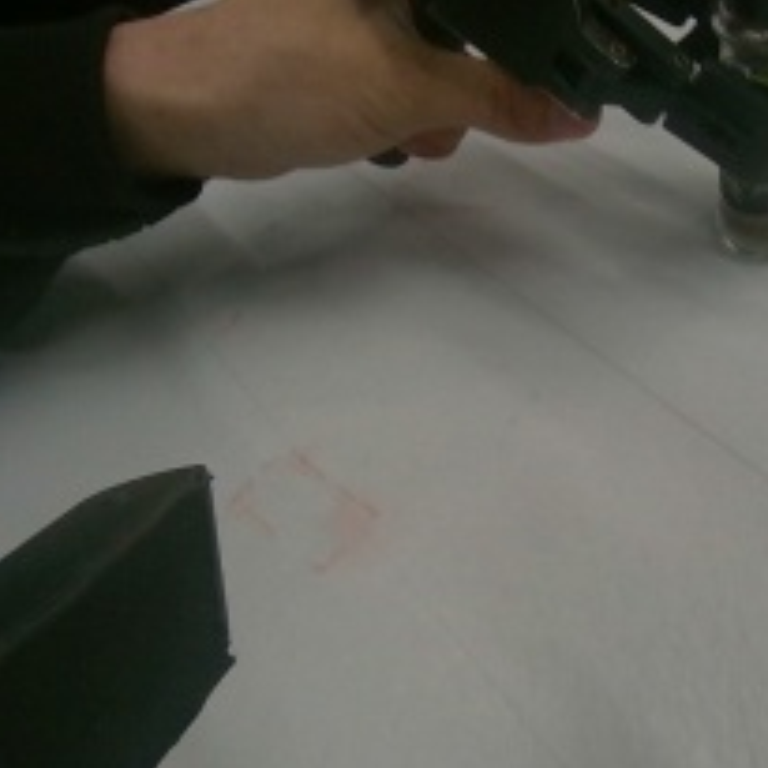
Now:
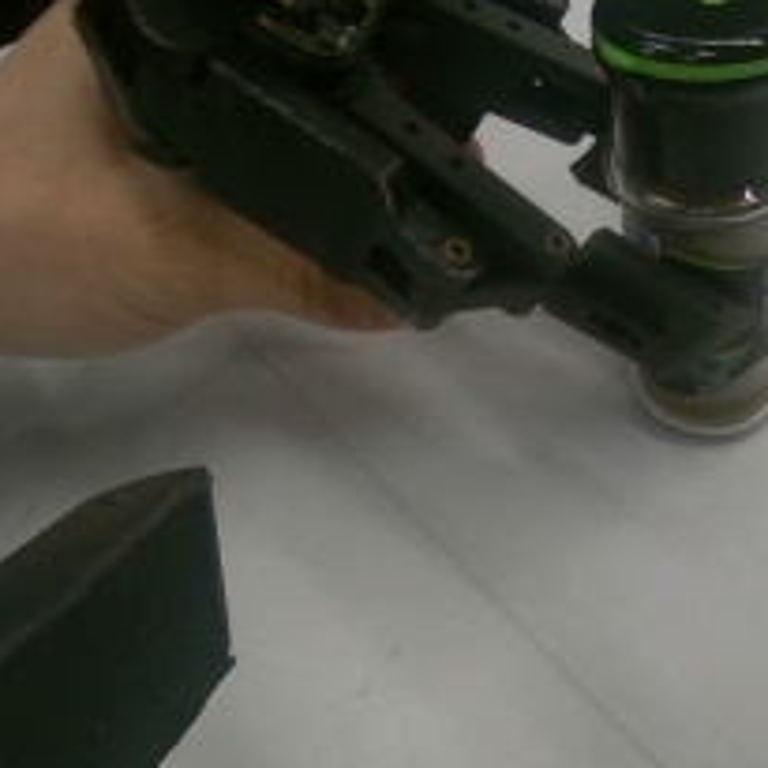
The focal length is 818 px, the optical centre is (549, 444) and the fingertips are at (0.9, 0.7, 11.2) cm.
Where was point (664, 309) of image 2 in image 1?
[753, 115]
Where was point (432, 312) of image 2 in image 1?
[595, 102]
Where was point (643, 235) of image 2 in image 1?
[737, 66]
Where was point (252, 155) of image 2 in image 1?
out of view
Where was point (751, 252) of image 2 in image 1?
out of view
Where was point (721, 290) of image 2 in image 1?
out of view
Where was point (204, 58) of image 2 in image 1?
out of view
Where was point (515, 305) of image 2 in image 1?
[647, 113]
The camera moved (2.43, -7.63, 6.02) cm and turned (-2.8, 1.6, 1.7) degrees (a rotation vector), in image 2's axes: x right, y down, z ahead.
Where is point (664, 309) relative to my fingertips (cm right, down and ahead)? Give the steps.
In image 1: (753, 115)
Lens distortion: small
Corrected for the turn = (753, 115) rotated by (2.8, -1.6, -1.7) degrees = (722, 64)
Shift in y = 64 − 309 = -245 px
Pixels from centre = 64 − 444 = -380 px
Depth = (focal length × move down − pixels from centre × move ahead) / shift = (818 × (-7.63) − (-380) × 6.02) / (-245) = (-6241.34 − (-2287.6)) / (-245) = -3953.74 / (-245) = 16.1 cm
Right of the camera = (x − centre x) × depth / focal length = (664 − 549) × 16.1 / 818 = 2.3 cm
Down from the camera = (y − centre y) × depth / focal length = (309 − 444) × 16.1 / 818 = -2.7 cm
From the fingertips = (right, down, depth) − fingertips = (2.3, -2.7, 16.1) − (0.9, 0.7, 11.2) = (1.4, -3.4, 4.9) cm
If I closed now, would that point be between the fingertips? no
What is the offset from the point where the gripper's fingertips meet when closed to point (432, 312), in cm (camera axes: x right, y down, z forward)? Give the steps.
In image 1: (595, 102)
Lens distortion: small
Corrected for the turn = (595, 102) rotated by (2.8, -1.6, -1.7) degrees = (562, 53)
Shift in y = 53 − 312 = -259 px
Pixels from centre = 53 − 444 = -391 px
Depth = (focal length × move down − pixels from centre × move ahead) / shift = (818 × (-7.63) − (-391) × 6.02) / (-259) = (-6241.34 − (-2353.82)) / (-259) = -3887.52 / (-259) = 15.0 cm
Right of the camera = (x − centre x) × depth / focal length = (432 − 549) × 15.0 / 818 = -2.1 cm
Down from the camera = (y − centre y) × depth / focal length = (312 − 444) × 15.0 / 818 = -2.4 cm
From the fingertips = (right, down, depth) − fingertips = (-2.1, -2.4, 15.0) − (0.9, 0.7, 11.2) = (-3.0, -3.1, 3.8) cm
If I closed now, would that point be between the fingertips? no
